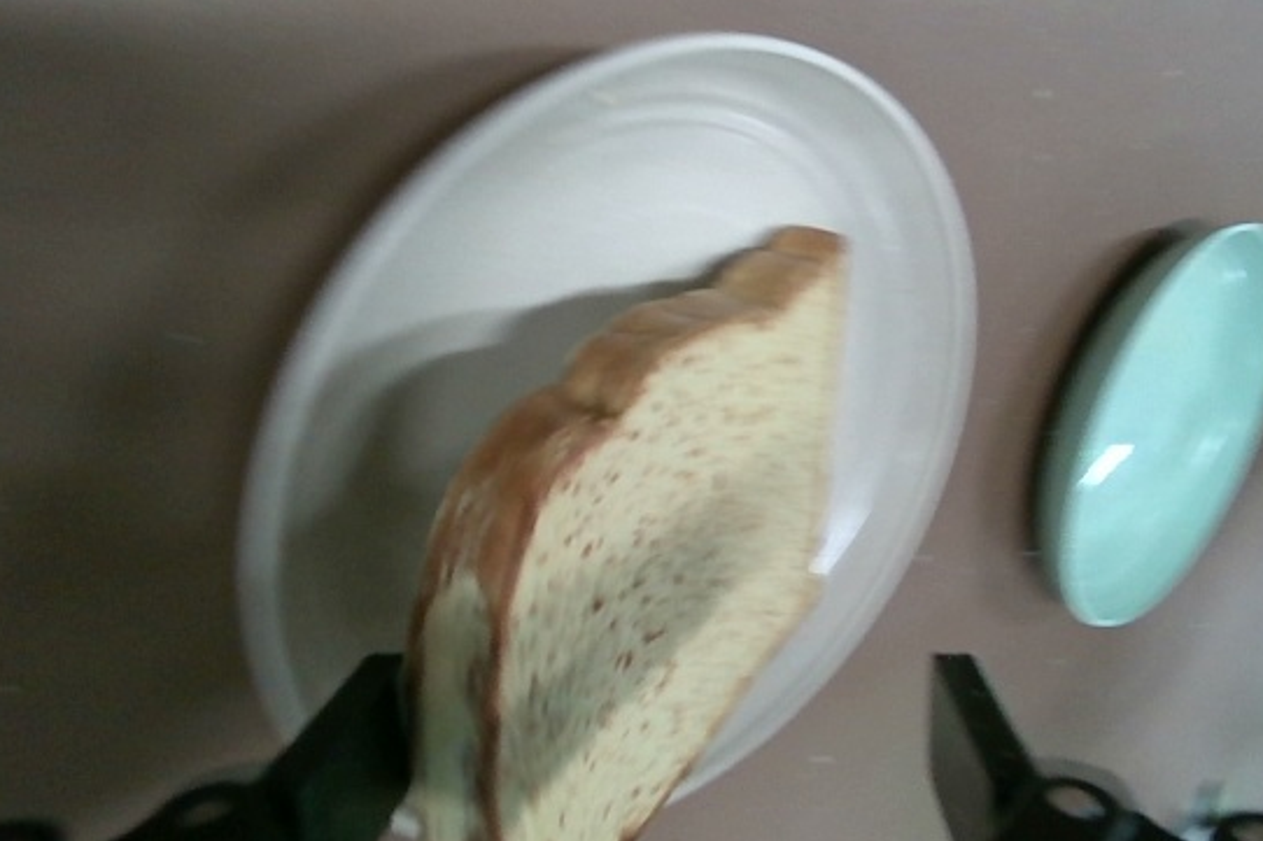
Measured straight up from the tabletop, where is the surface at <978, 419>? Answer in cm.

0.0

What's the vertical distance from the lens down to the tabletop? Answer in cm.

17.6

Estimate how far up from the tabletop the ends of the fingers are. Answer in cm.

7.1

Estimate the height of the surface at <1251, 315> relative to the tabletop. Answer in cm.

2.1

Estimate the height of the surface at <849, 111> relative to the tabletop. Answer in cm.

2.2

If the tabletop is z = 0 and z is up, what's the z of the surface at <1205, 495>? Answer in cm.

2.1

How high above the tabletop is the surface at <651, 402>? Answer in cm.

5.9

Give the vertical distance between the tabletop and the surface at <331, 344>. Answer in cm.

1.7

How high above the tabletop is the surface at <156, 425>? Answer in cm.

0.0

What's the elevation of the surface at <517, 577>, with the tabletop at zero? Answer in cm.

7.0

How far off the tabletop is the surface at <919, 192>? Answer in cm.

2.5

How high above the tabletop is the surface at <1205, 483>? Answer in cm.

2.0

